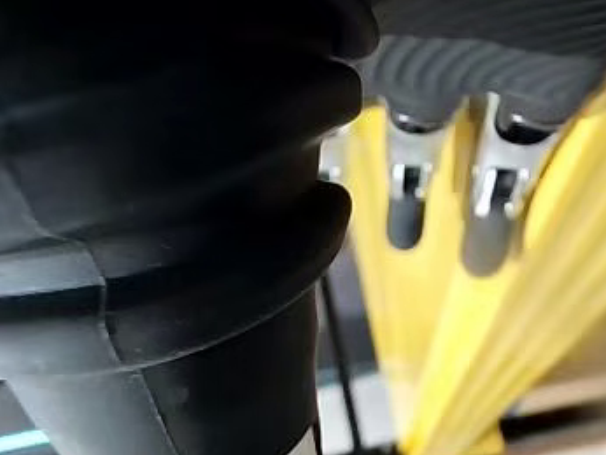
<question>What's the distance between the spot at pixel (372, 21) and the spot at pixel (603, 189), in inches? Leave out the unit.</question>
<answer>3.7</answer>
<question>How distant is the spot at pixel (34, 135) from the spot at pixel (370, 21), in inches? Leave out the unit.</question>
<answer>1.6</answer>
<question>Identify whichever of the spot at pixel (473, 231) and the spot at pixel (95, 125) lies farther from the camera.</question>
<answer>spot at pixel (473, 231)</answer>
